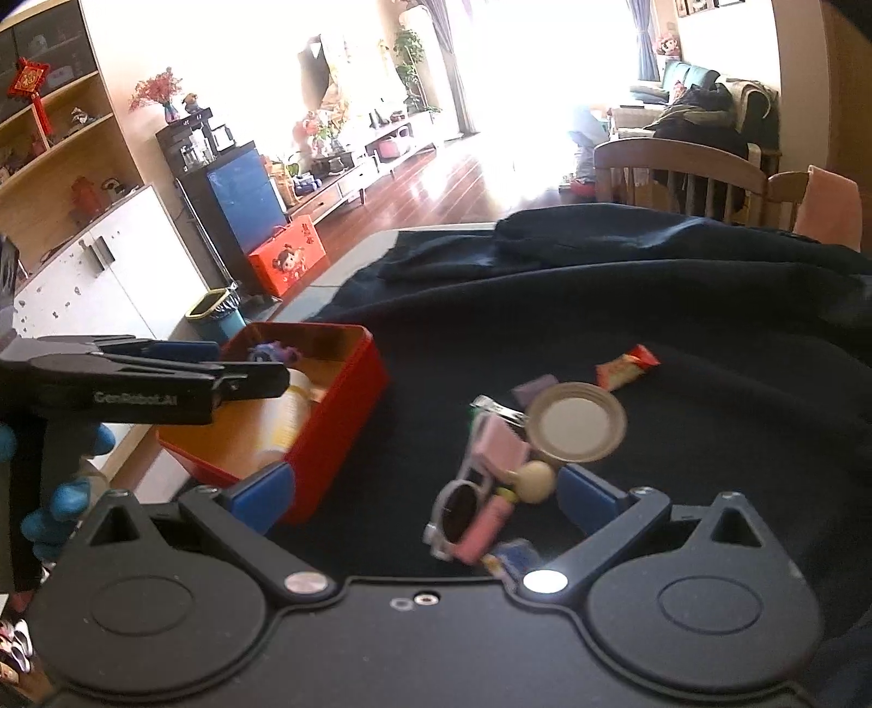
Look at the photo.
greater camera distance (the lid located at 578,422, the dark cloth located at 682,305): the dark cloth
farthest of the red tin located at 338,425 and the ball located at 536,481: the red tin
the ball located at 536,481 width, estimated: 32 mm
